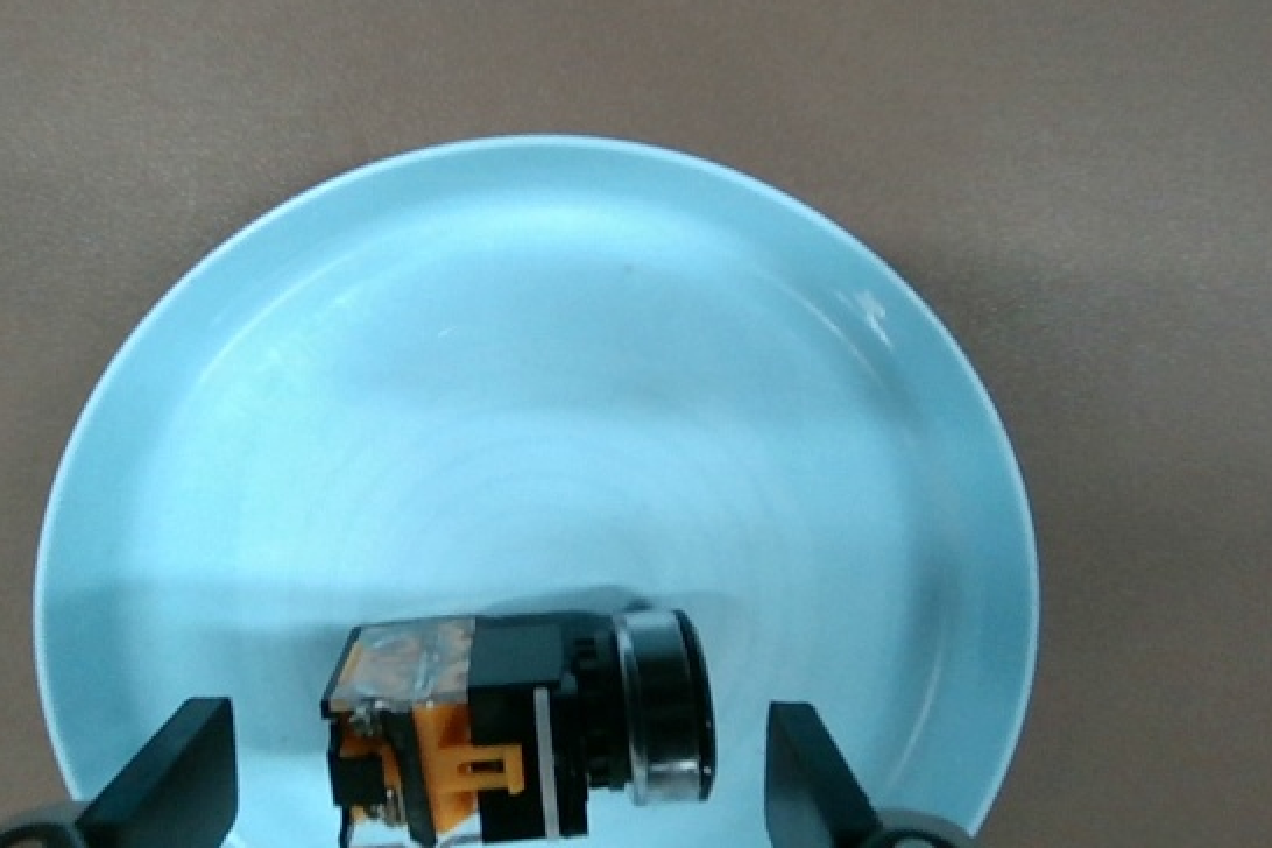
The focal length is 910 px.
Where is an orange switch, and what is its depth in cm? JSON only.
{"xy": [516, 725], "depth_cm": 15.3}
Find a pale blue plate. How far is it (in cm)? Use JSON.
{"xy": [504, 308], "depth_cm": 17.2}
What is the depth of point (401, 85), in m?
0.17
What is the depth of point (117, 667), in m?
0.17
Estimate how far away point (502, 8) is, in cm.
16.9
